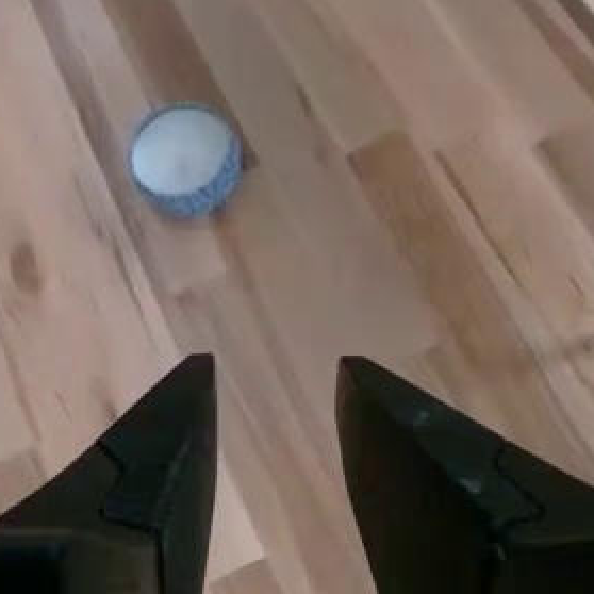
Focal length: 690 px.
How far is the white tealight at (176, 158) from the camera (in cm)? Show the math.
True size ≈ 5.4 cm
Endpoints: (159, 192), (201, 109)
Size in pixels = √((201 − 159)² + (192 − 109)²) = 93 px
Distance from the camera = focal length × true size / size in pixels = 690 × 5.4 / 93 = 40.1 cm
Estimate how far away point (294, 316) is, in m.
0.376
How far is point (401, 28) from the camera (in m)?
0.417
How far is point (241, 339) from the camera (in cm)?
37.7
